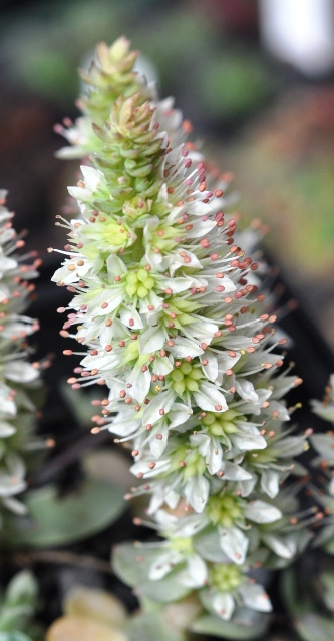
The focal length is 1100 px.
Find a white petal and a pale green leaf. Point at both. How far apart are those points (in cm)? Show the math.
White petal: pixel (234, 544), depth ≈ 13.9 cm
Pale green leaf: pixel (66, 515), depth ≈ 17.3 cm
Offset across the image ≈ 2.4 cm
Depth offset = 17.3 − 13.9 = 3.4 cm
Total distance = √(offset across the image² + depth offset²) = √(2.4² + 3.4²) = 4.2 cm
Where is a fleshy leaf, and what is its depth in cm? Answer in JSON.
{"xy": [233, 626], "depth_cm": 15.0}
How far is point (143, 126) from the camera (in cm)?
12.0
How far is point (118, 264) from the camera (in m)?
0.124
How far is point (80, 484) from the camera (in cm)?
17.9
